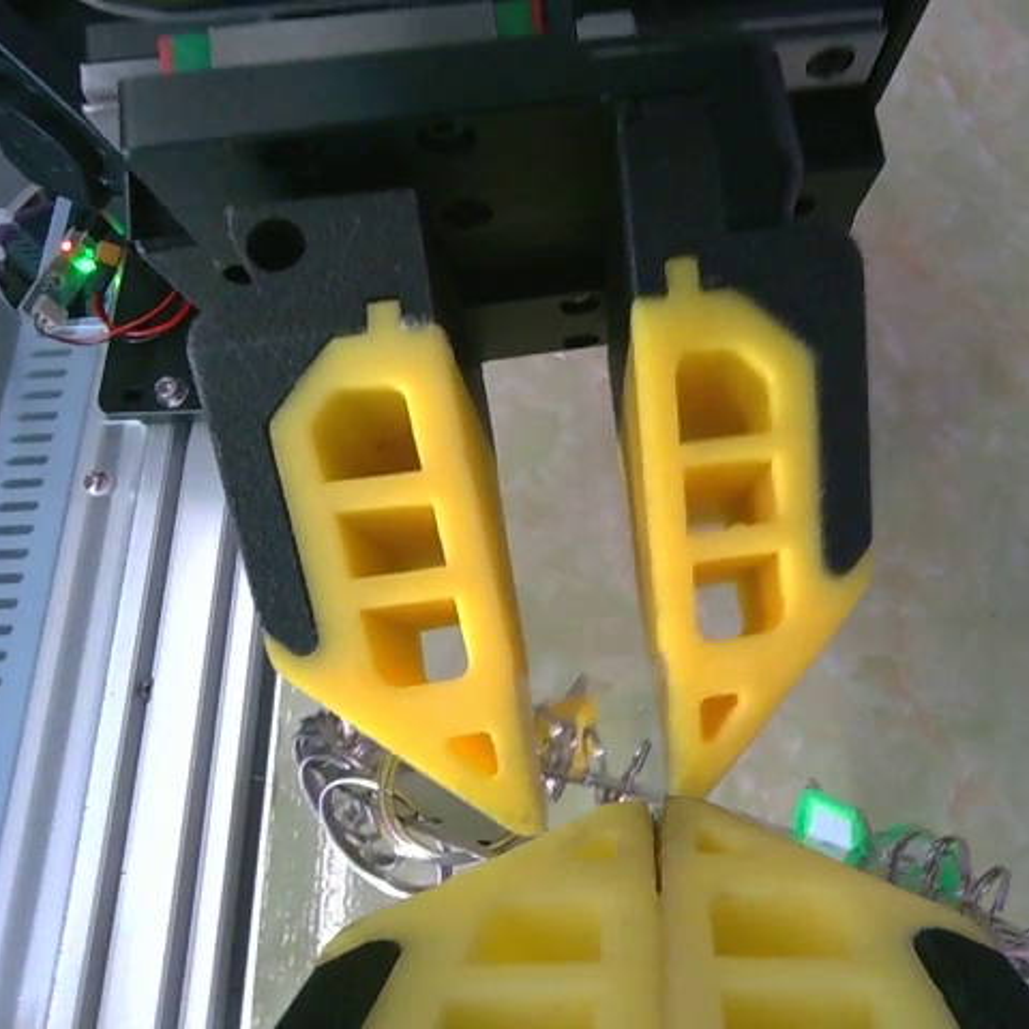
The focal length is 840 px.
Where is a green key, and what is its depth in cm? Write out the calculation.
Position in the image: (826, 817)
Edge pixels: (797, 809), (869, 845)
Size in the image = sqrt((869 - 797)**2 + (845 - 809)**2) = 80 px
Actual size ~ 3.0 cm
Distance = focal length * actual size / size in the image = 840 * 3.0 / 80 = 31.5 cm
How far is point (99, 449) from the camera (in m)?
0.372
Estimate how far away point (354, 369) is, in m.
0.088
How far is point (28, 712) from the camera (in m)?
0.335
